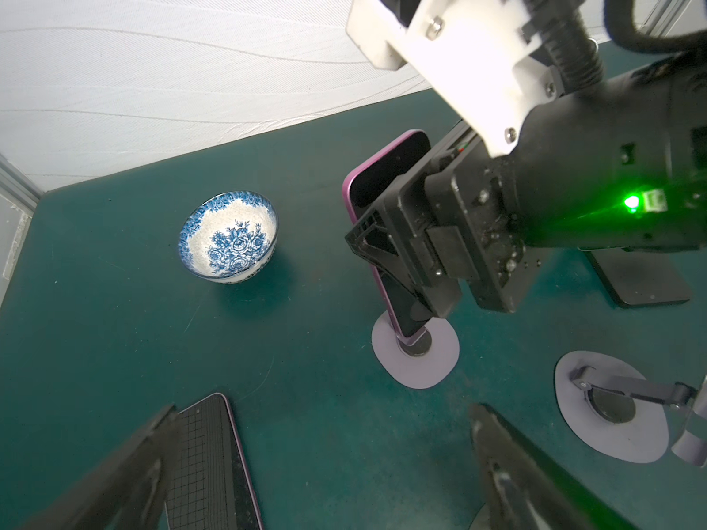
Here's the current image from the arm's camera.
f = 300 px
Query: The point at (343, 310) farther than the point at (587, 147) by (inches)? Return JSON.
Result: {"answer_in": 9.4}
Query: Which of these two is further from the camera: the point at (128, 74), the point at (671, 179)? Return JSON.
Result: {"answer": "point at (128, 74)"}
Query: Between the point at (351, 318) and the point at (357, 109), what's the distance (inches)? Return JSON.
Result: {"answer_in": 14.8}
